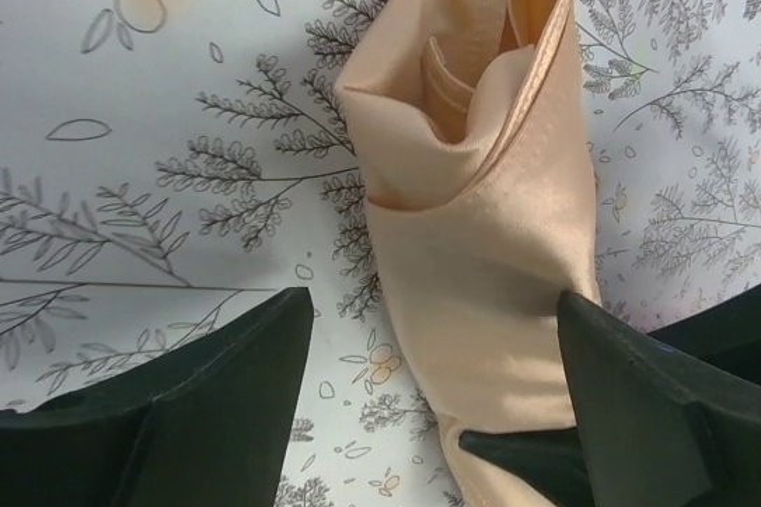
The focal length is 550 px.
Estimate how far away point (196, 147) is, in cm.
13.3
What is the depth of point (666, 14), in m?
0.214
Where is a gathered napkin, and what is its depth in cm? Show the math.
Location: (458, 90)
Opposite edges: (375, 256), (594, 231)
Size in the image = √((594 − 375)² + (256 − 231)²) = 220 px
Real size ≈ 6.1 cm
Distance = focal length × real size / size in the image = 550 × 6.1 / 220 = 15.2 cm
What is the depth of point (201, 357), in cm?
9.4
